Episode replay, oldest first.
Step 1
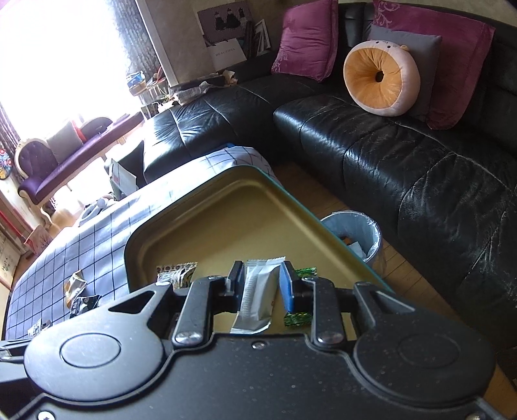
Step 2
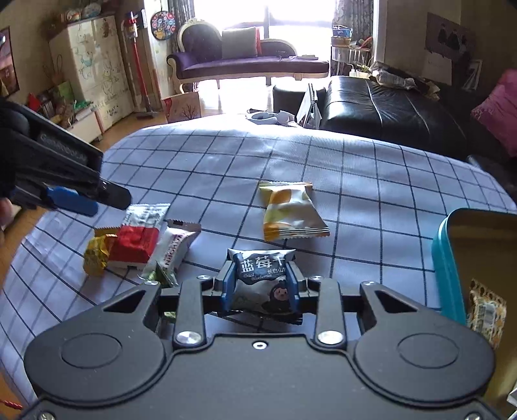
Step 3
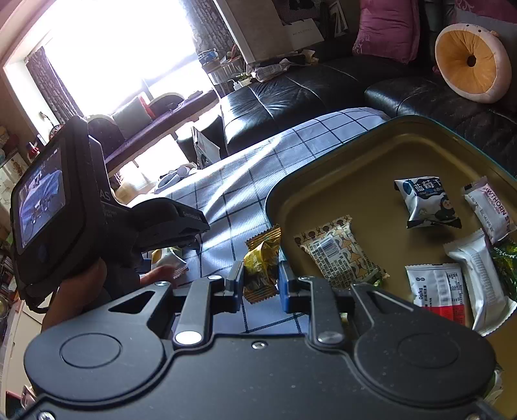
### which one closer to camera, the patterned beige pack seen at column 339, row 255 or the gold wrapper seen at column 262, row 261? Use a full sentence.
Comparing how far the patterned beige pack seen at column 339, row 255 and the gold wrapper seen at column 262, row 261 are from the camera, the nearer is the gold wrapper.

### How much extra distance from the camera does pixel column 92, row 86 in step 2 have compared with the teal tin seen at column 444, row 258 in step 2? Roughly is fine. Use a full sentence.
The front-to-back separation from the teal tin seen at column 444, row 258 in step 2 back to pixel column 92, row 86 in step 2 is 1.5 m.

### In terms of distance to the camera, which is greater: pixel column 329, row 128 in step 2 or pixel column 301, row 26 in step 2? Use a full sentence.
From the camera's viewpoint, the farther of pixel column 329, row 128 in step 2 and pixel column 301, row 26 in step 2 is pixel column 301, row 26 in step 2.

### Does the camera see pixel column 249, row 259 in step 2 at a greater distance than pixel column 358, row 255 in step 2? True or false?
False

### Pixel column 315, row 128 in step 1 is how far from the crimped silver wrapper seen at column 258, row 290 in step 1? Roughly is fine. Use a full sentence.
Pixel column 315, row 128 in step 1 lies at a distance from the crimped silver wrapper seen at column 258, row 290 in step 1 of about 0.8 m.

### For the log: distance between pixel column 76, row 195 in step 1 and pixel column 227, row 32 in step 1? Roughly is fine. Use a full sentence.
Taking depth into account, pixel column 76, row 195 in step 1 and pixel column 227, row 32 in step 1 are 2.4 m apart.

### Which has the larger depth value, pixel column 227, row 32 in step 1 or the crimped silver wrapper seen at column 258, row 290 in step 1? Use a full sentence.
Comparing how far pixel column 227, row 32 in step 1 and the crimped silver wrapper seen at column 258, row 290 in step 1 are from the camera, the farther is pixel column 227, row 32 in step 1.

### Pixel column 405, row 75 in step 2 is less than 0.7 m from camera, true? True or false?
False

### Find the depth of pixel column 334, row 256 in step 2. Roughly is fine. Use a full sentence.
The z-distance from the camera to pixel column 334, row 256 in step 2 is 0.2 m.

